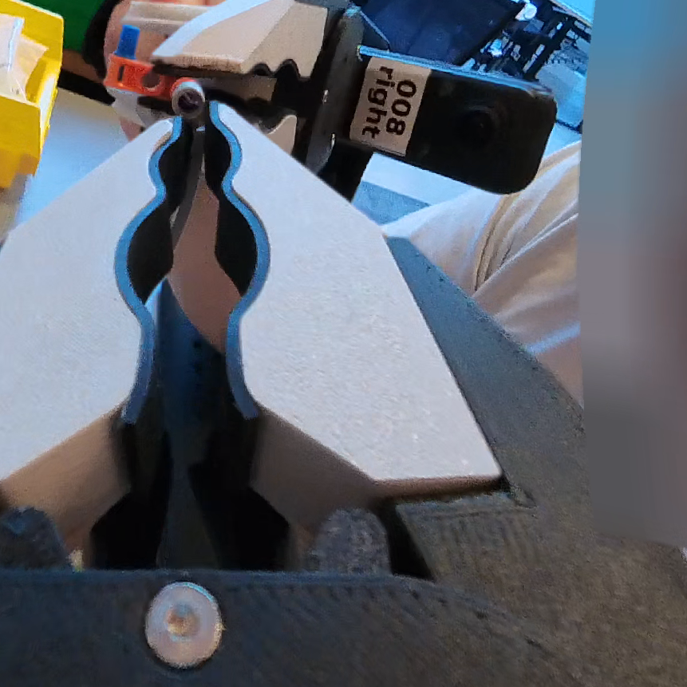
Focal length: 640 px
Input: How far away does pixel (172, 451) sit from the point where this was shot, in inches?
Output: roughly 17.6 inches
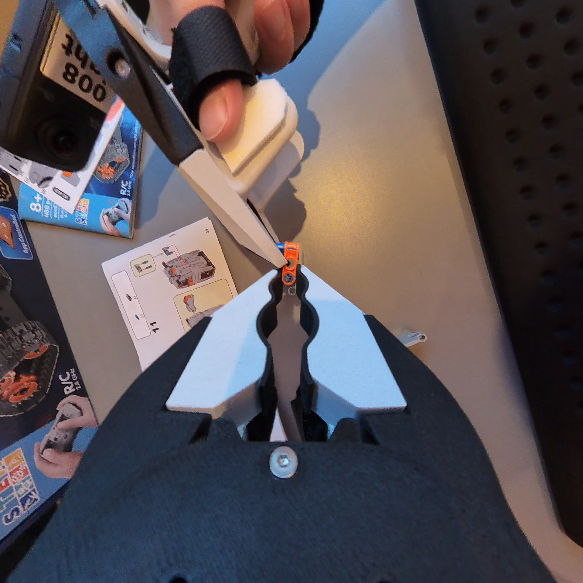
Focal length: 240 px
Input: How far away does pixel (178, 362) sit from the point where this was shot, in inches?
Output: roughly 3.0 inches
